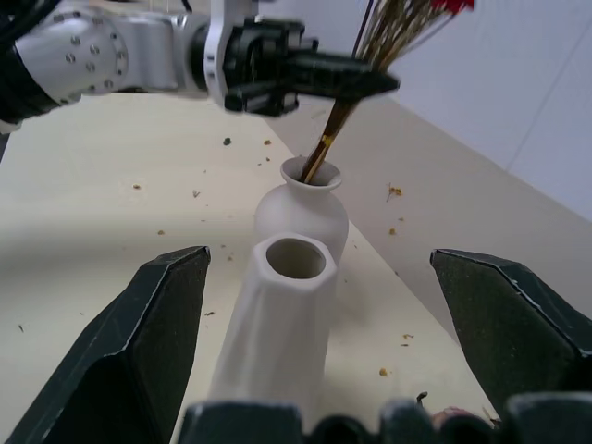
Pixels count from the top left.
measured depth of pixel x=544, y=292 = 69 millimeters
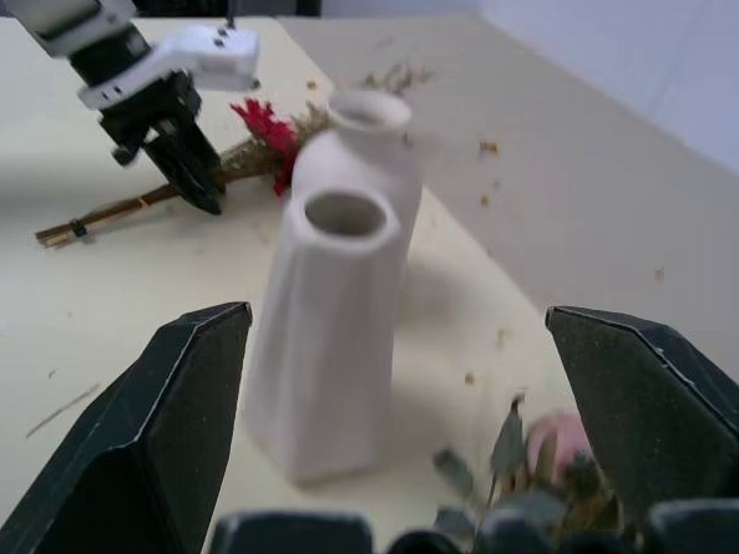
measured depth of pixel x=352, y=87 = 598 millimeters
